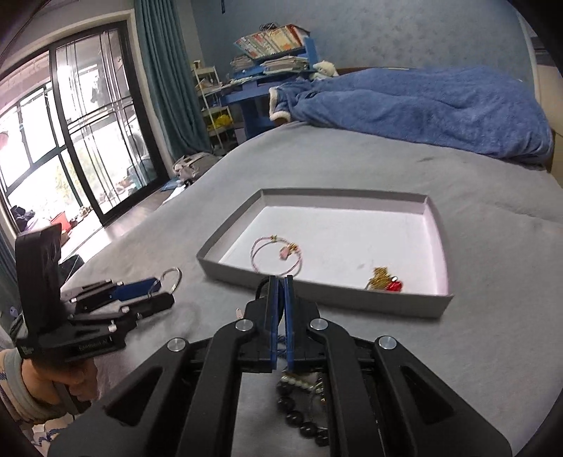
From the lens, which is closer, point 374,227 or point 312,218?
point 374,227

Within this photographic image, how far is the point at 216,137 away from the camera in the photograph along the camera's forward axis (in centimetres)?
209.6

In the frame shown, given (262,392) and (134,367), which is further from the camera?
(134,367)

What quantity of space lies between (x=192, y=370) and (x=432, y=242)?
291 millimetres

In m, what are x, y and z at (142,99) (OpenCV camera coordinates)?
(-1.305, -1.252, 1.480)

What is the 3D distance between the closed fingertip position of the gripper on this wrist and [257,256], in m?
0.167

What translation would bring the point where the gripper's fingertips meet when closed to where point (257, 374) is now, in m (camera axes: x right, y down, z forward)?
(-0.020, 0.092, 0.032)

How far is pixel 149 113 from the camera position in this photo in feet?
5.113

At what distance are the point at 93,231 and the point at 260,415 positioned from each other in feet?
7.245

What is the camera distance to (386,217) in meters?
0.302

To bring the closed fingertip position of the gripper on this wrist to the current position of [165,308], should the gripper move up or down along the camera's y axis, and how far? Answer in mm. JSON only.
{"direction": "down", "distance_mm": 36}

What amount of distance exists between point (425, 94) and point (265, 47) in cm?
130.5

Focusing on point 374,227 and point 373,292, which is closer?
point 373,292

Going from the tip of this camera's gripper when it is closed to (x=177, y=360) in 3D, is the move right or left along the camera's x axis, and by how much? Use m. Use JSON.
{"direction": "left", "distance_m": 0.035}

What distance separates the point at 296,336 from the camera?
0.243ft

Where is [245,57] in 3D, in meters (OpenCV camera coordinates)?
(-0.285, -1.485, 1.398)

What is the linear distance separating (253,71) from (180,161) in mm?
1023

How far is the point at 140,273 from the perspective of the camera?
0.309 metres

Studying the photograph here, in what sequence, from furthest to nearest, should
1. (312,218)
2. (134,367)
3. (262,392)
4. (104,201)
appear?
(104,201), (312,218), (134,367), (262,392)

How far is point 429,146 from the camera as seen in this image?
59.3cm

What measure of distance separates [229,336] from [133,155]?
7.487ft

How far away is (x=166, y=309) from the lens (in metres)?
0.172

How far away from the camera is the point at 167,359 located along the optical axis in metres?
0.057

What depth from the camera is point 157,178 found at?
6.217 ft

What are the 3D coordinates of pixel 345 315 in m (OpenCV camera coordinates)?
(0.067, 0.084, 0.196)

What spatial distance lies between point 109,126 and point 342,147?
2.030m

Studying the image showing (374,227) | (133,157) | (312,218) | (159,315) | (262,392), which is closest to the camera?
(262,392)
